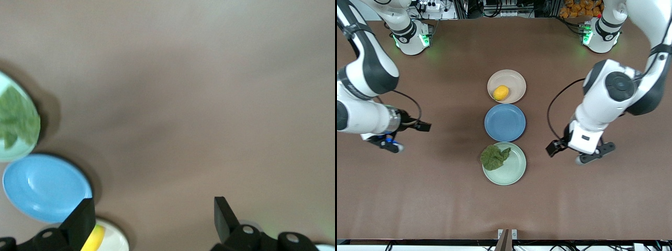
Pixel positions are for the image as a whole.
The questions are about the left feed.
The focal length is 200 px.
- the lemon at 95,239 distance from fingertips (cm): 43
